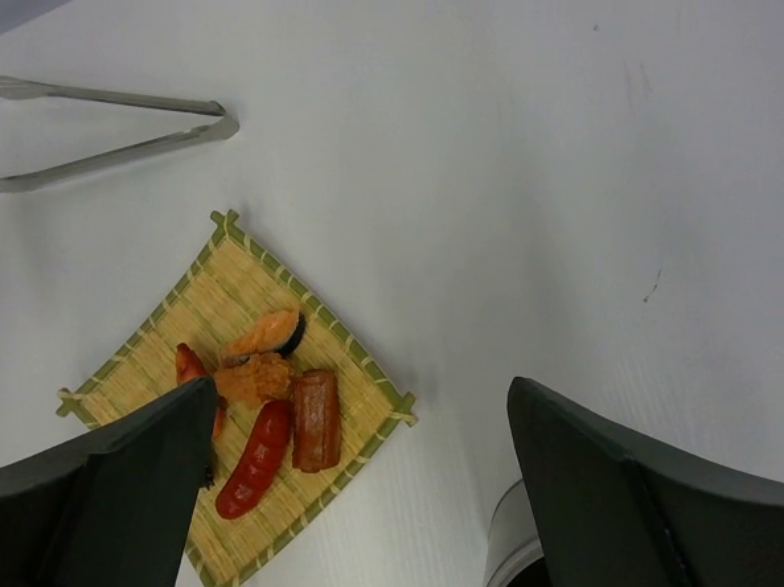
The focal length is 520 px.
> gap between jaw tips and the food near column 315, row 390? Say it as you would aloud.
twenty-two centimetres
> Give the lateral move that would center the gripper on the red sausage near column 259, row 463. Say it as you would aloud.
left by seven centimetres
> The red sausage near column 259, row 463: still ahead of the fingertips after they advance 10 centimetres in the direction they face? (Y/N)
N
